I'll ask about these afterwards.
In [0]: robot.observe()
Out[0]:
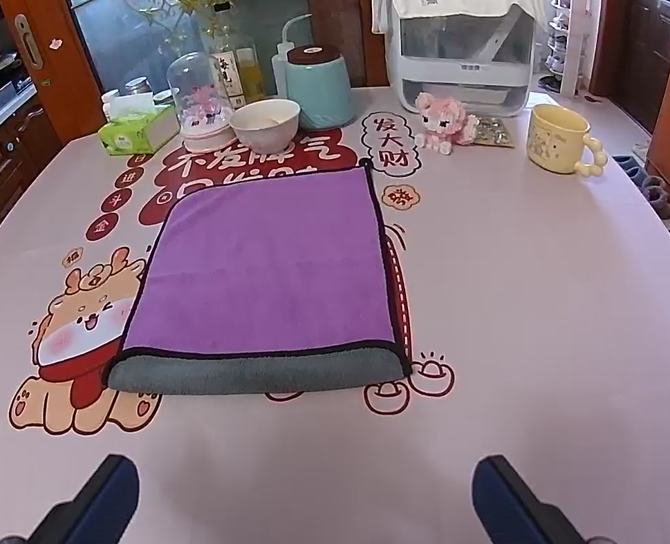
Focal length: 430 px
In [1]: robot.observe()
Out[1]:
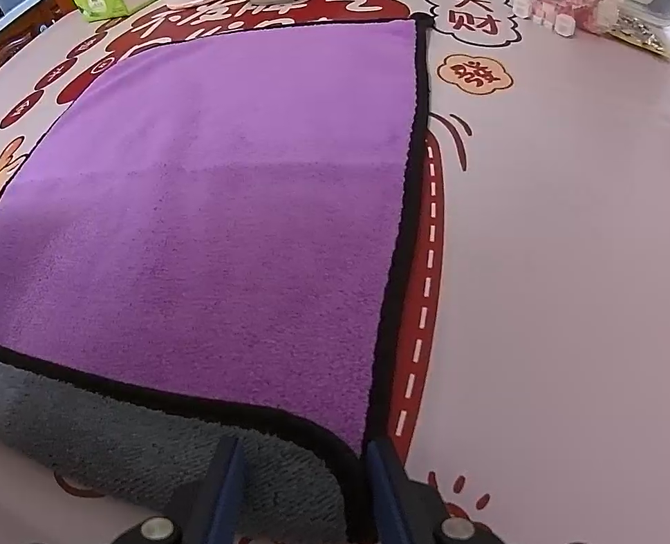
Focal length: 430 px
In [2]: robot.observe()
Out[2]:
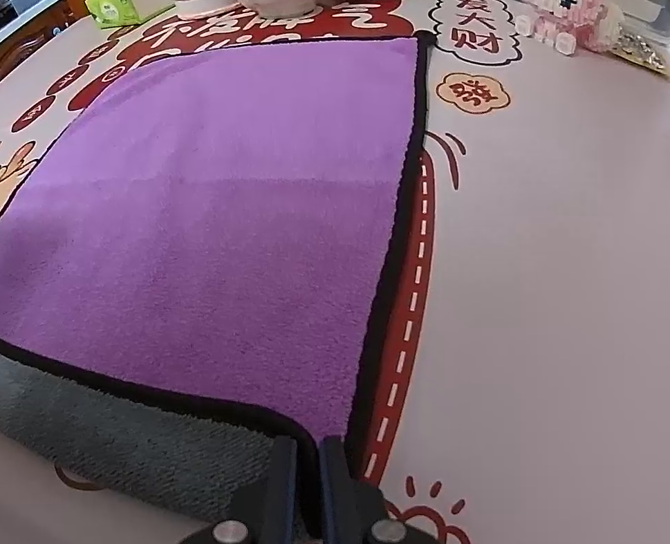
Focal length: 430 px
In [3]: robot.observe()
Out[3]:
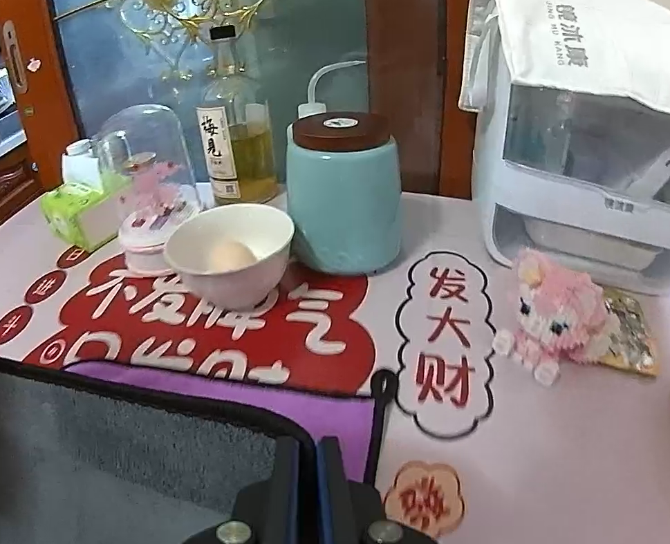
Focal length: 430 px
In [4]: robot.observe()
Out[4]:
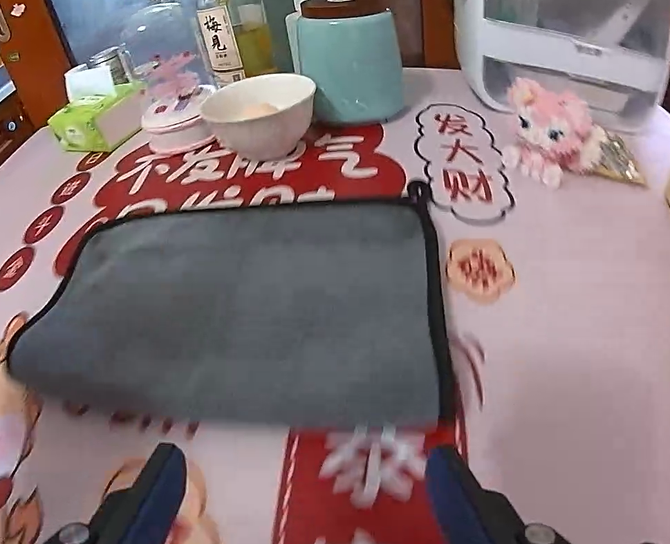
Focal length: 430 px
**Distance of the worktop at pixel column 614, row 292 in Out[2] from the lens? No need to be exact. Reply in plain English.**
16 centimetres or so.

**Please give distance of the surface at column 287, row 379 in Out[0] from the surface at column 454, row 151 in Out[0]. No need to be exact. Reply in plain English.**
Straight line: 46 centimetres.

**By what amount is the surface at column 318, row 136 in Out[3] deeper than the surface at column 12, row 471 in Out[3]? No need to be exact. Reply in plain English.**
By about 20 centimetres.

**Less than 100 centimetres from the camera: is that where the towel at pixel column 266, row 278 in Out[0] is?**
Yes

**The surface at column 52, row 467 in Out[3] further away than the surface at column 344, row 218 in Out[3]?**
No

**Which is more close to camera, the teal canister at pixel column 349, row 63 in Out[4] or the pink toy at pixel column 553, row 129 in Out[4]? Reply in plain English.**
The pink toy is nearer.

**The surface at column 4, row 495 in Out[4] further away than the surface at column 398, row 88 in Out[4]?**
No

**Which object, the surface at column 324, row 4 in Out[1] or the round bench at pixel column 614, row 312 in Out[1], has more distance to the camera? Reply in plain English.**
The surface at column 324, row 4 in Out[1] is deeper.

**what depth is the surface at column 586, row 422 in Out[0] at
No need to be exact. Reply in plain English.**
The surface at column 586, row 422 in Out[0] sits about 32 centimetres away.

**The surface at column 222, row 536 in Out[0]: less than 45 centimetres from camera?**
Yes

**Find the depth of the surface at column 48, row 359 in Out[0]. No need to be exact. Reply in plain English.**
41 centimetres.

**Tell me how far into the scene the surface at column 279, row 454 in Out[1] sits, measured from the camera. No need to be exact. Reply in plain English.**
It's roughly 12 centimetres from the lens.

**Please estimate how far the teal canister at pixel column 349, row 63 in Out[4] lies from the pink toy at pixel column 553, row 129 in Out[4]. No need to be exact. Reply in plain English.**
About 20 centimetres apart.

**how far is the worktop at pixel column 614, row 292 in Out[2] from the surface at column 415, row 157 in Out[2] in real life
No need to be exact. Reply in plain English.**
That's roughly 12 centimetres.

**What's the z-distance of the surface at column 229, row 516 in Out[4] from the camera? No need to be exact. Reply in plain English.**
That's 19 centimetres.

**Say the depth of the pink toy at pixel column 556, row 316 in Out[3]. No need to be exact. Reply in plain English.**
Roughly 27 centimetres from the viewpoint.

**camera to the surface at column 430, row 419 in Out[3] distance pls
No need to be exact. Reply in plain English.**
Depth: 28 centimetres.

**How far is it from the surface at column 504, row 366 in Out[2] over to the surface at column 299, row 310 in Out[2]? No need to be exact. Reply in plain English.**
roughly 8 centimetres

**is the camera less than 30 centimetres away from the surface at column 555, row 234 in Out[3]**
No

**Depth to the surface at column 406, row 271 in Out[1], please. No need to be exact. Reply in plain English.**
Approximately 16 centimetres.

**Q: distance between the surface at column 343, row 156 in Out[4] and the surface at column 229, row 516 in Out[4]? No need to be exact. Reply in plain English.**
Around 33 centimetres, point to point.

